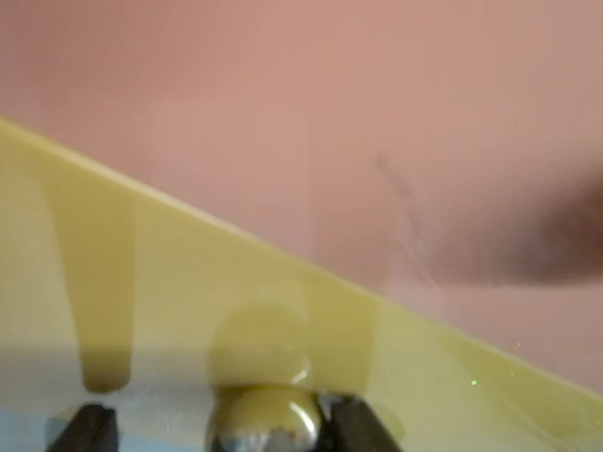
Query: Give the depth of point (x=212, y=317) relative to the camera. (Unit: cm)
Result: 6.9
Query: Point (x=573, y=156) nearer to the lens than point (x=165, y=374)?
Result: yep
Query: Is the separation between point (x=382, y=368) and the camera under 5 centimetres?
Result: nope
Query: Find the distance between point (x=335, y=360) and the camera. (Unit: cm)
Result: 8.3
